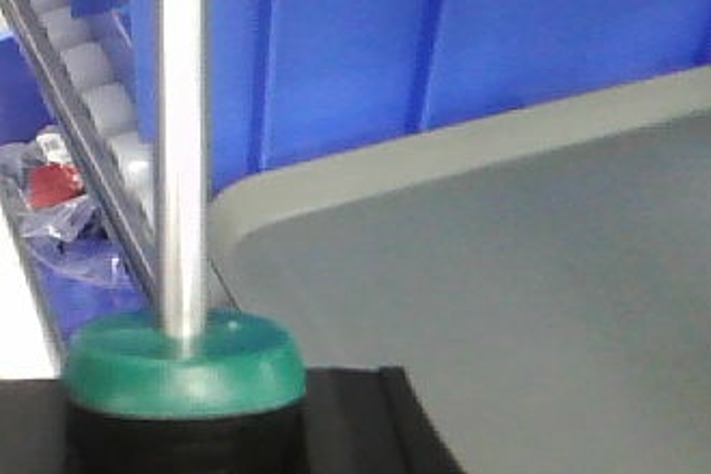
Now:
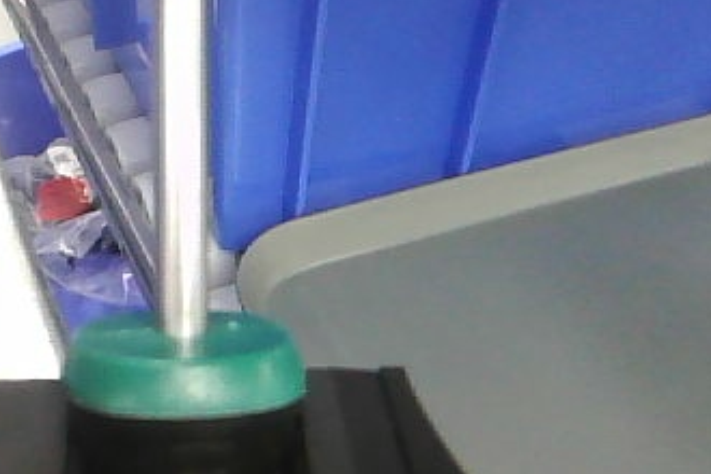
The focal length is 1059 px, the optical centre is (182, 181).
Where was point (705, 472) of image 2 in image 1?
[642, 402]
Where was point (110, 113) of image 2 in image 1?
[87, 79]
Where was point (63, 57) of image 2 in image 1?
[42, 27]
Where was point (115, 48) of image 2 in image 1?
[91, 17]
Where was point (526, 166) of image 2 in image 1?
[483, 123]
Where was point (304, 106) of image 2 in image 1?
[265, 60]
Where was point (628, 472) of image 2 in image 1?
[568, 402]
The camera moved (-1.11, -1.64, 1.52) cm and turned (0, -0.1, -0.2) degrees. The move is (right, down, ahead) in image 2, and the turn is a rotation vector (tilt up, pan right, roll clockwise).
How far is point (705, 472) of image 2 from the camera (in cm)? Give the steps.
Same point in image 1: (642, 402)
Lens distortion: small
Corrected for the turn = (642, 402) rotated by (0, 0.1, 0.2) degrees = (643, 404)
Parallax in y = 404 - 472 = -68 px
Pixels from centre = 404 - 181 = 223 px
Depth = (focal length · move down - pixels from centre · move ahead) / parallax = (1059 · (-1.64) - 223 · 1.52) / (-68) = (-1736.76 - 338.96) / (-68) = -2075.72 / (-68) = 30.5 cm
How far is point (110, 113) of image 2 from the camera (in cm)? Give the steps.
Same point in image 1: (87, 79)
Lens distortion: small
Corrected for the turn = (87, 79) rotated by (0, 0.1, 0.2) degrees = (89, 79)
Parallax in y = 79 - 113 = -34 px
Pixels from centre = 79 - 181 = -102 px
Depth = (focal length · move down - pixels from centre · move ahead) / parallax = (1059 · (-1.64) - (-102) · 1.52) / (-34) = (-1736.76 - (-155.04)) / (-34) = -1581.72 / (-34) = 46.5 cm
